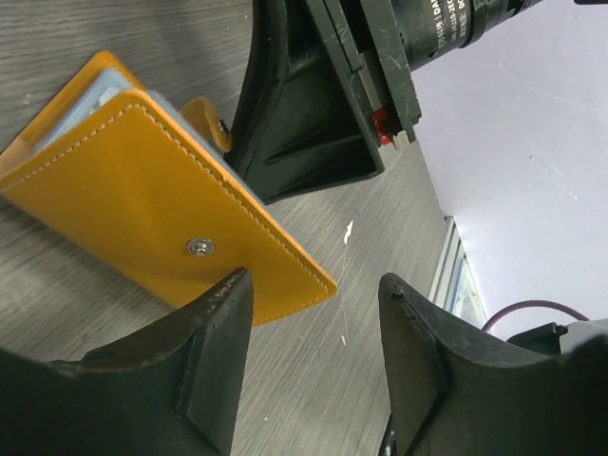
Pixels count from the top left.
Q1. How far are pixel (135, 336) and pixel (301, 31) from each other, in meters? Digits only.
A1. 0.122

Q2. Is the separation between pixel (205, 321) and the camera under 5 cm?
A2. no

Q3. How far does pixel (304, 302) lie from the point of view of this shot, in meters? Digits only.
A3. 0.164

